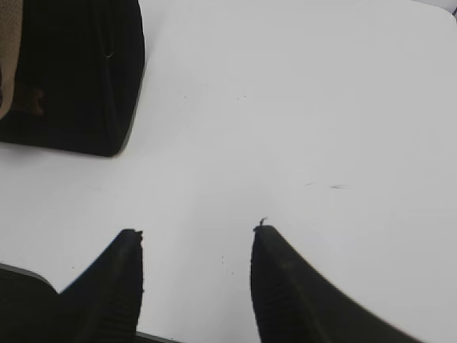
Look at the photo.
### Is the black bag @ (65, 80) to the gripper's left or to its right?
left

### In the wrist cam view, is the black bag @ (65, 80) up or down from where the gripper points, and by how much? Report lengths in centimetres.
up: 1.0 cm

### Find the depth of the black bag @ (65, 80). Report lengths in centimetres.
33.4 cm

